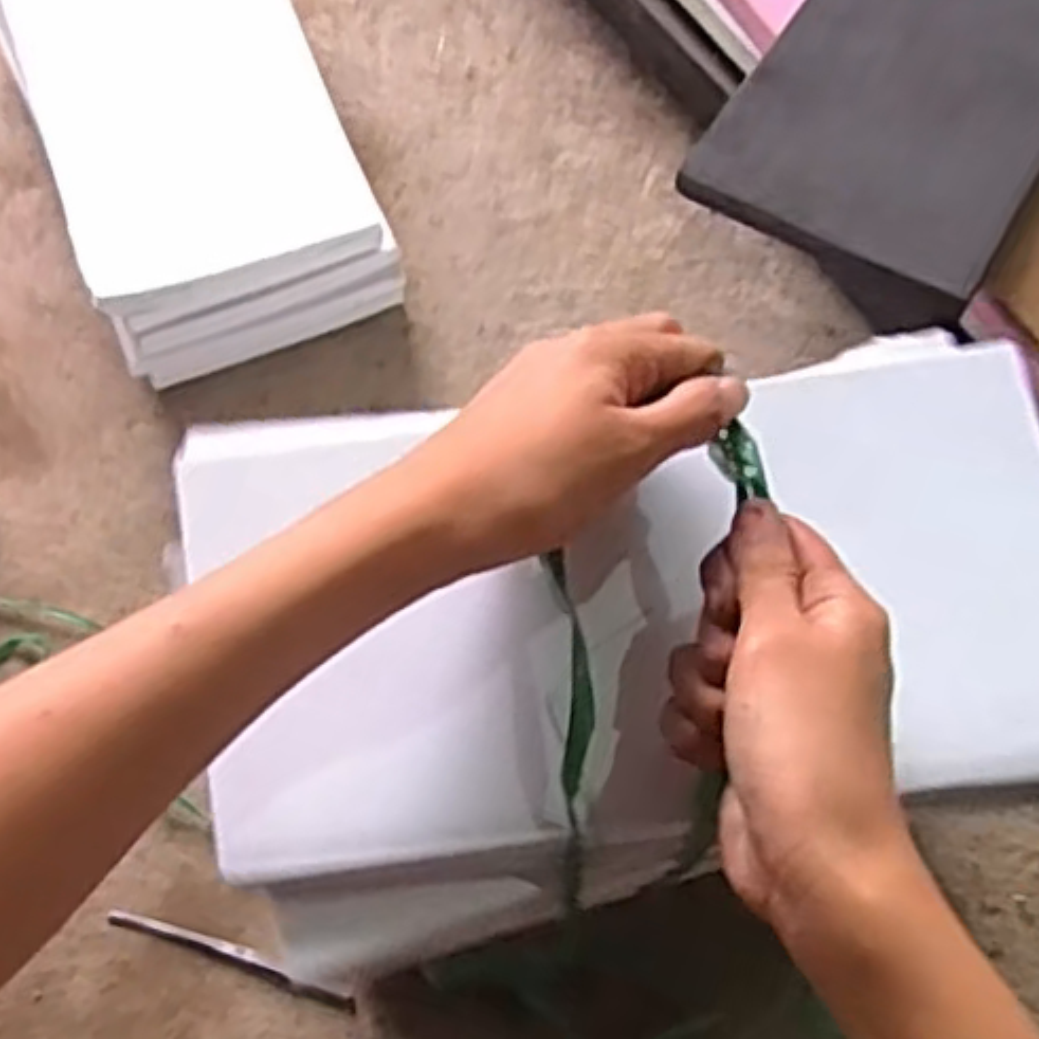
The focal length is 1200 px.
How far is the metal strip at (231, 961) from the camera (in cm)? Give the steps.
Edges: (111, 911), (355, 1004)
True size ≈ 12.6 cm
Size in the image = √((355 − 111)² + (1004 − 911)²) = 261 px
Depth = focal length × true size / size in the image = 1200 × 12.6 / 261 = 57.9 cm
